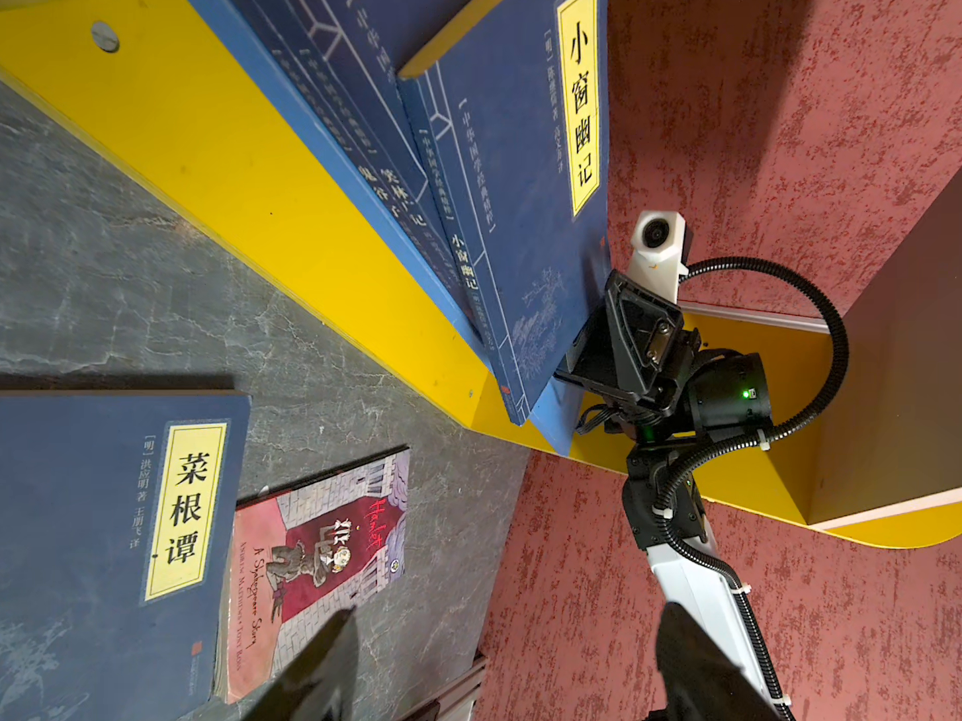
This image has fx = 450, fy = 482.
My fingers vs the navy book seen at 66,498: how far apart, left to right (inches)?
left by 7.8 in
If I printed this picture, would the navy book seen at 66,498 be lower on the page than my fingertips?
no
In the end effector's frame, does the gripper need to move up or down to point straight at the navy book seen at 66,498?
down
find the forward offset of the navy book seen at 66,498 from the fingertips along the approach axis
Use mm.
99 mm
